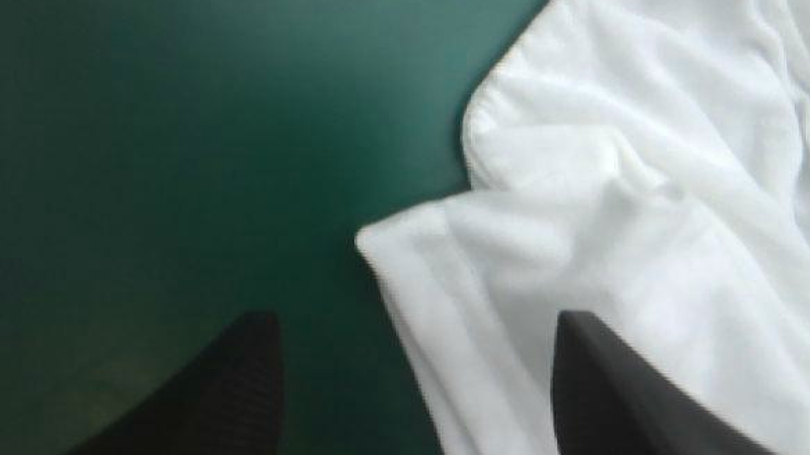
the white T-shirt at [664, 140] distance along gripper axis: 1.7 inches
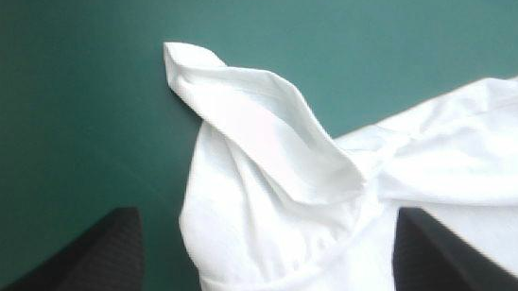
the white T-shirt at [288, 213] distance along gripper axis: 6.0 inches
